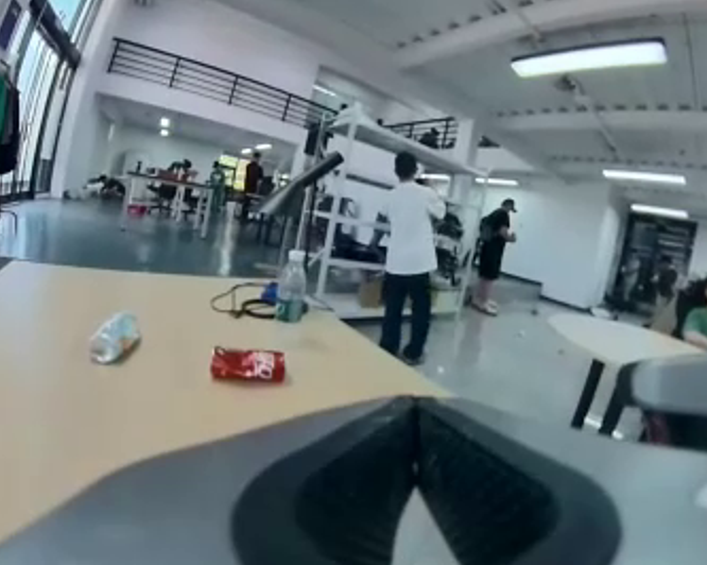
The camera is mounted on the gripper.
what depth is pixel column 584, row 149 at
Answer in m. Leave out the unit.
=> 3.77
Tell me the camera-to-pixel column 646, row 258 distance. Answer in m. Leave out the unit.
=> 4.14
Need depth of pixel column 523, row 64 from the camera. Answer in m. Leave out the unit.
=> 1.86
